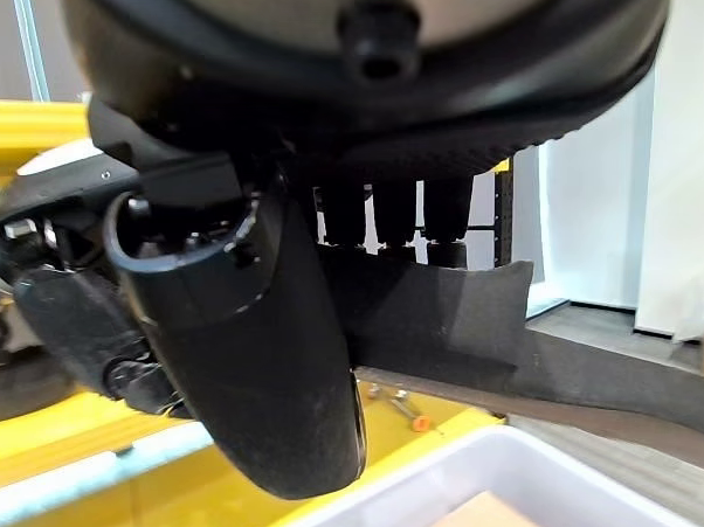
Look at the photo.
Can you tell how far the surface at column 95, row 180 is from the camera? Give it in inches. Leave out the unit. 6.5
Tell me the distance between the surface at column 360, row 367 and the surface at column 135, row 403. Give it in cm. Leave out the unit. 14.1
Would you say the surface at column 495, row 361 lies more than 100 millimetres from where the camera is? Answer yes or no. No.
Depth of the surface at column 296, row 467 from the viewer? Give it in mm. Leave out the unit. 69
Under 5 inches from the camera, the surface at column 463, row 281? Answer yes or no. Yes.
